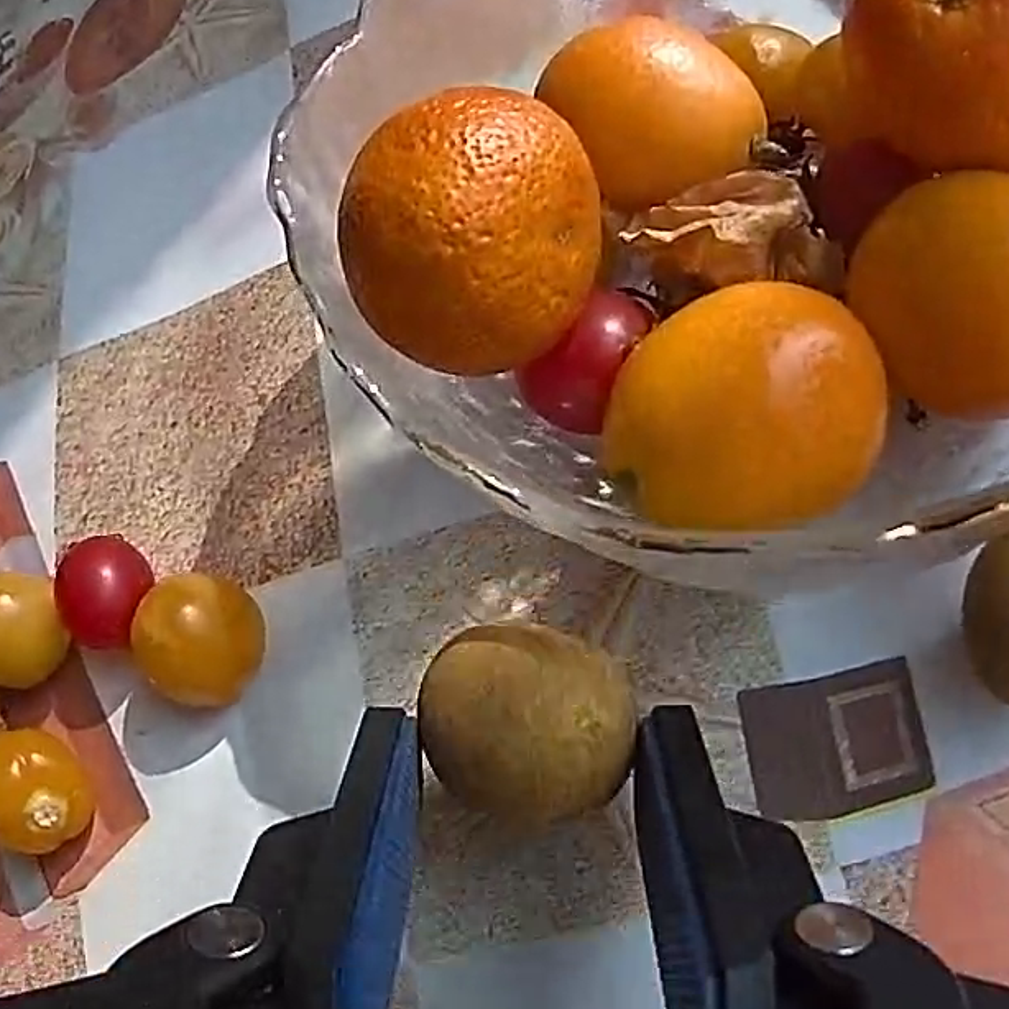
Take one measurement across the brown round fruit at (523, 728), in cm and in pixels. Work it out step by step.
Actual size ≈ 2.4 cm
Edge pixels: (502, 824), (546, 626)
Apparent size = √((546 − 502)² + (824 − 626)²) = 203 px
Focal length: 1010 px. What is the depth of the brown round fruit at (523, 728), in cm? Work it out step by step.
Depth = focal length × actual size ÷ apparent size = 1010 × 2.4 ÷ 203 = 11.9 cm
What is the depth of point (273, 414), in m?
0.182
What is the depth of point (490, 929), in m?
0.136
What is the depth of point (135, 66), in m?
0.243
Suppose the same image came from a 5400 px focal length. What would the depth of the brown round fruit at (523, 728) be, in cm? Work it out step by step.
Depth = focal length × actual size ÷ apparent size = 5400 × 2.4 ÷ 203 = 63.8 cm
